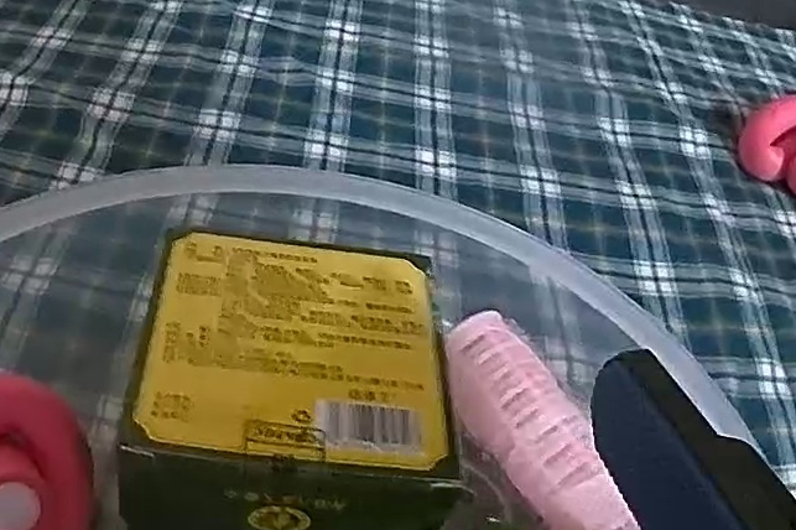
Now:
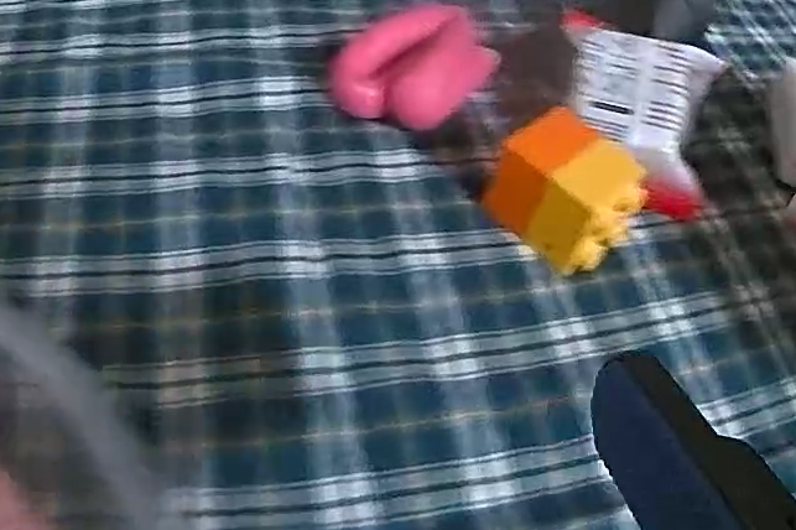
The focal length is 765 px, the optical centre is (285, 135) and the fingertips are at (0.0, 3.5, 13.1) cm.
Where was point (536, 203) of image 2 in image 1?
out of view
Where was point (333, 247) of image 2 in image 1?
[762, 281]
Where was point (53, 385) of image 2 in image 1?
[692, 372]
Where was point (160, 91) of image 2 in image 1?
[600, 118]
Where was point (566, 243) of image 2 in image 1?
out of view
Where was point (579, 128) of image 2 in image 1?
out of view
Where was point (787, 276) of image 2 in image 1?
out of view
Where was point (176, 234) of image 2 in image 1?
[646, 247]
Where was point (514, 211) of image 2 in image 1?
out of view
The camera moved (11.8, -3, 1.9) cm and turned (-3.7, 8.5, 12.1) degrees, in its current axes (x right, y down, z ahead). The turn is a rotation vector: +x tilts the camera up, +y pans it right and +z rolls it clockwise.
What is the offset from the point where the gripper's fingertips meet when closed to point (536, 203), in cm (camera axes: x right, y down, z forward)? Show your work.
In image 1: out of view, so can't triangulate
Depth by eye ≈ 21.7 cm
Right of the camera ≈ 7.4 cm
Down from the camera ≈ 2.0 cm
From the fingertips = (right, down, depth) - fingertips = (7.4, 2.0, 21.7) - (0.0, 3.5, 13.1) = (7.4, -1.5, 8.6) cm
Would the fingertips close on that exact spot? no
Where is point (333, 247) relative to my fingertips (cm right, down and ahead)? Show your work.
In image 1: (762, 281)
Lens distortion: too large to triangulate
Depth by eye ≈ 22.4 cm
Right of the camera = (x - centre x) * depth / focal length = (333 - 285) * 22.4 / 765 = 1.4 cm
Down from the camera = (y - centre y) * depth / focal length = (247 - 135) * 22.4 / 765 = 3.3 cm
From the fingertips = (right, down, depth) - fingertips = (1.4, 3.3, 22.4) - (0.0, 3.5, 13.1) = (1.4, -0.2, 9.3) cm
Would the fingertips close on that exact spot? no
